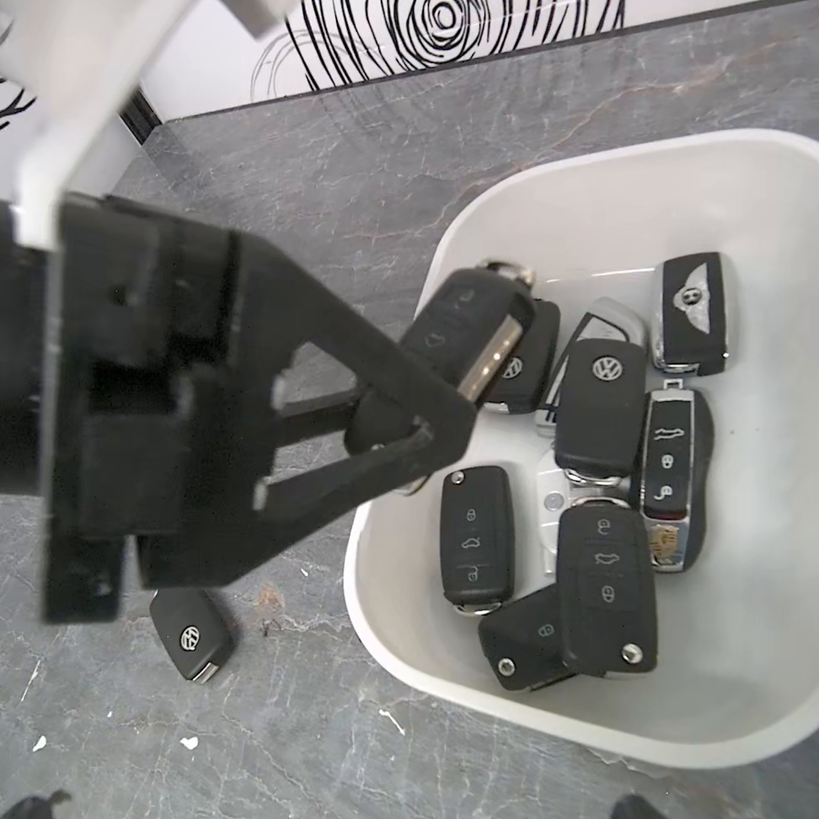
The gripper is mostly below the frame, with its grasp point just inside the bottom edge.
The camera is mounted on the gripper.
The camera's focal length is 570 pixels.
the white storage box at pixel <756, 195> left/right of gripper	right
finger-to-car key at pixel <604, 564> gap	16.7 cm
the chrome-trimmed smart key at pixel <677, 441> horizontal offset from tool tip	right: 14.6 cm
